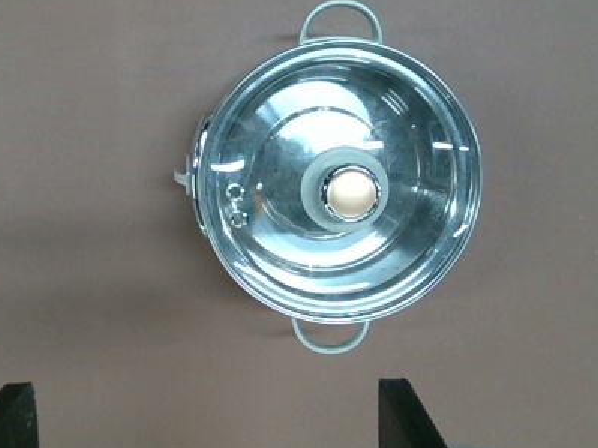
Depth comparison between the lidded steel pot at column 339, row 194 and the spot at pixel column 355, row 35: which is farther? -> The spot at pixel column 355, row 35.
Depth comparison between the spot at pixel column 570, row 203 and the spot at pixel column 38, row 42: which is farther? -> The spot at pixel column 570, row 203.
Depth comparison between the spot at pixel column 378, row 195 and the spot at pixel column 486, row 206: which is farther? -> The spot at pixel column 486, row 206.
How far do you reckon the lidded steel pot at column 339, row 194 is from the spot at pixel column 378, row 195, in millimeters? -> ~31 mm.
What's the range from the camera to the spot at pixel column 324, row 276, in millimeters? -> ~567 mm.
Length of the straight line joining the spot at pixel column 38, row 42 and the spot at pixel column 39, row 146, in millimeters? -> ~109 mm.
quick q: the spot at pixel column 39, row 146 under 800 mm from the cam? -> Yes.
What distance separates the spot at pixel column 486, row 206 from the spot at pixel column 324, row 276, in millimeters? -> ~214 mm.
